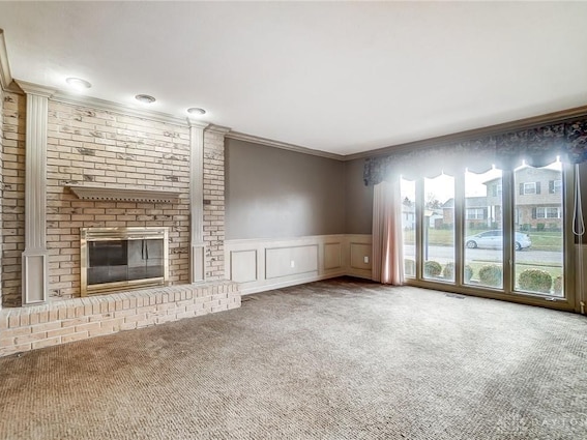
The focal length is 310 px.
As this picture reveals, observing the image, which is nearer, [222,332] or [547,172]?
[222,332]

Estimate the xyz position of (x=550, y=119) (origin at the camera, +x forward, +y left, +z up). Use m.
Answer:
(4.13, -3.25, 1.27)

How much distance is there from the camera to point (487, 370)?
252 centimetres

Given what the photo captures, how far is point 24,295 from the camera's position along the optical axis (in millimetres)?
2910

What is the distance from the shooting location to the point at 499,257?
4.71m

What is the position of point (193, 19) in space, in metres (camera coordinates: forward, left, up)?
(2.07, 0.68, 1.35)

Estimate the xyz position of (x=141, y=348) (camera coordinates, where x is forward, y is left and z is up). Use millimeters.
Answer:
(2825, 1404, -1183)

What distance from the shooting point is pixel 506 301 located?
4.56 metres

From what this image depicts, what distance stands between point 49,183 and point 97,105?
100cm

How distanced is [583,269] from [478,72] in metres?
2.94

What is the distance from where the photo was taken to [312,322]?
3574 mm

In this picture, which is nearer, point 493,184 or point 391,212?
point 493,184

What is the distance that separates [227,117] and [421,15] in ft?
8.38

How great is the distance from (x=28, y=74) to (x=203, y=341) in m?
2.95

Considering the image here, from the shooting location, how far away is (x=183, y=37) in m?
2.26

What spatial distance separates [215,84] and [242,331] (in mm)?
2525

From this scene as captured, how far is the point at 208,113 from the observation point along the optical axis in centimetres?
384

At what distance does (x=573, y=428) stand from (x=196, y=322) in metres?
3.21

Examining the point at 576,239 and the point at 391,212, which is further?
the point at 391,212

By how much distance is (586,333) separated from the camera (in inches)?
131

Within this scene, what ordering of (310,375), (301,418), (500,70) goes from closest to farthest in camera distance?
(301,418)
(310,375)
(500,70)

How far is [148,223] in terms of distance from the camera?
149 inches

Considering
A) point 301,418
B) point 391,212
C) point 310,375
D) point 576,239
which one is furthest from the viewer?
point 391,212
